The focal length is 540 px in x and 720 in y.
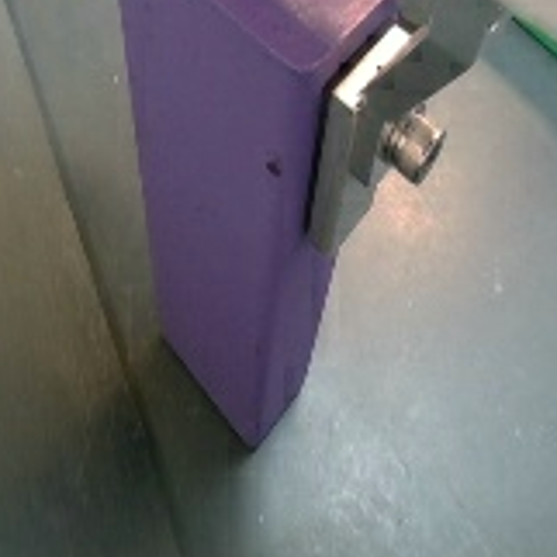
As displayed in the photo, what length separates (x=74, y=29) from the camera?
12.25 inches

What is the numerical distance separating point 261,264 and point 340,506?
10.9cm

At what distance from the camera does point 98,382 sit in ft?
0.678

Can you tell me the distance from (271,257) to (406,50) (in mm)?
54

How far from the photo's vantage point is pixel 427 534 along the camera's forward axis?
0.723 feet

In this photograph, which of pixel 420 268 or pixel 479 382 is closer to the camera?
pixel 479 382

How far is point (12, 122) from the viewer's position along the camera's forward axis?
247 millimetres

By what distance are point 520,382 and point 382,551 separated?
0.285 ft

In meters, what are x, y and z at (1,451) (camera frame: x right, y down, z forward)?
(-0.086, 0.041, 0.162)

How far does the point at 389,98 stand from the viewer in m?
0.104

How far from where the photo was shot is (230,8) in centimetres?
10.2

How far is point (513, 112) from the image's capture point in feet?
1.038

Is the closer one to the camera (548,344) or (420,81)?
(420,81)

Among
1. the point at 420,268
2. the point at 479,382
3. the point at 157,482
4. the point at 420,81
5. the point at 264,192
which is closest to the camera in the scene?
the point at 420,81

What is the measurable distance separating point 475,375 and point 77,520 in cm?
17.1

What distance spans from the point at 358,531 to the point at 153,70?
0.507 ft

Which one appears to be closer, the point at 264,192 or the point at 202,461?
the point at 264,192

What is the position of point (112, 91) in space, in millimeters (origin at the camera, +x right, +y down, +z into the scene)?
(-94, -80, 294)

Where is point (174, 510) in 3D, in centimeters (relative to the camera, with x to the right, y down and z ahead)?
(-4.1, 6.8, 21.2)

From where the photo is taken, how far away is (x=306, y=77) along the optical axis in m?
0.100

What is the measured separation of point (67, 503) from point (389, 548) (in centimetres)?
12.1

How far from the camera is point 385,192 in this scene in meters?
0.285

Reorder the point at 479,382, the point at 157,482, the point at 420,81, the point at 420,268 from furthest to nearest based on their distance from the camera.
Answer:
the point at 420,268 > the point at 479,382 > the point at 157,482 > the point at 420,81
